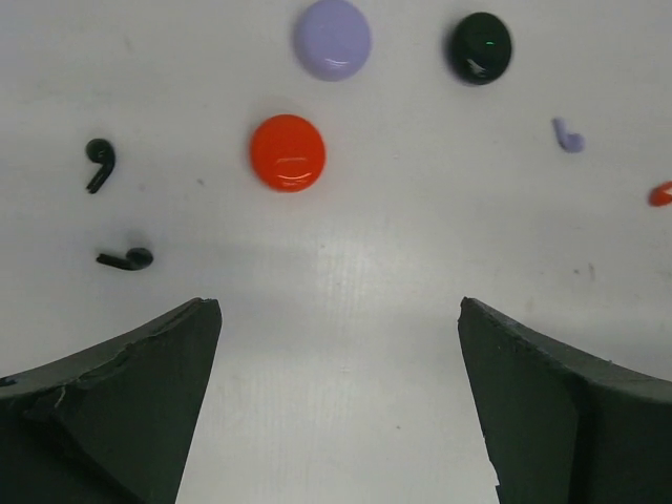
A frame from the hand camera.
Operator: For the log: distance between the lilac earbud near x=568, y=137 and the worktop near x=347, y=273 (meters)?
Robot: 0.213 meters.
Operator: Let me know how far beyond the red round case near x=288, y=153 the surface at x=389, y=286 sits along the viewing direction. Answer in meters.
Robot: 0.043 meters.
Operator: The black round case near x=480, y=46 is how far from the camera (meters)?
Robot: 0.286 meters.
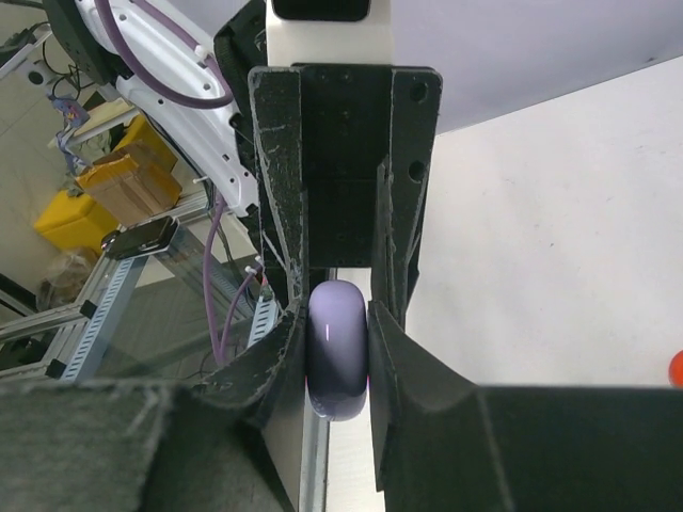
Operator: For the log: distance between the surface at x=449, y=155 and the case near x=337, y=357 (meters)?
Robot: 0.596 meters.
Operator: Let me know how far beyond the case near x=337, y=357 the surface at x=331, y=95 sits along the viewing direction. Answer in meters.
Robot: 0.055 meters.
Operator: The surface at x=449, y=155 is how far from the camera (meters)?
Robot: 0.661 meters.
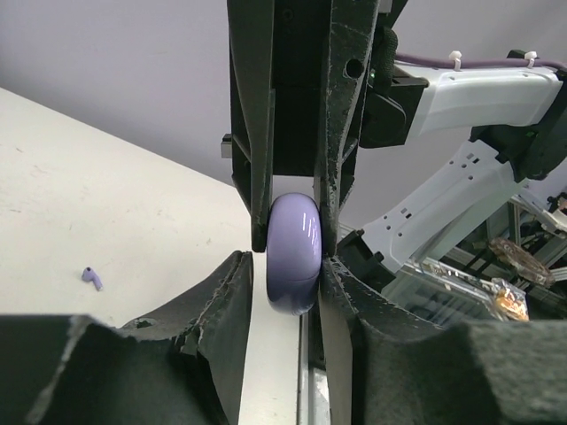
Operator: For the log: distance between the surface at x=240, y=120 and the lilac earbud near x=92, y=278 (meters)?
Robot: 0.338 meters.
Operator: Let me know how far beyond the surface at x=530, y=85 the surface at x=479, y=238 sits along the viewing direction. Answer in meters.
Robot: 2.051 meters.
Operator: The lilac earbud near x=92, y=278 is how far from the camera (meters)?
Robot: 0.415 meters.
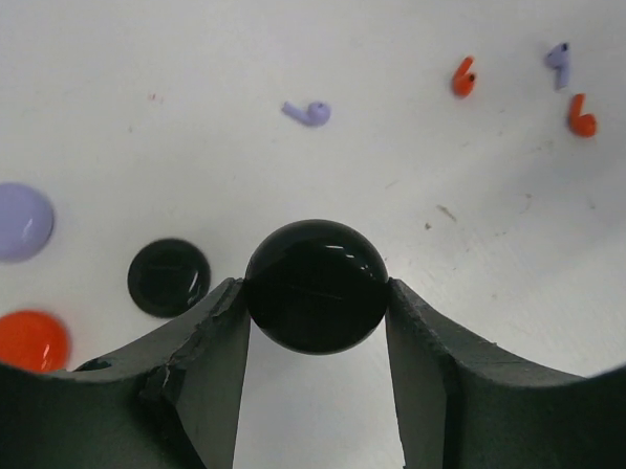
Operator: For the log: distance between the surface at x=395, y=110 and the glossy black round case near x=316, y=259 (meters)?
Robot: 0.191 meters.
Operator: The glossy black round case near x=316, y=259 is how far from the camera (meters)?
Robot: 0.127 meters.
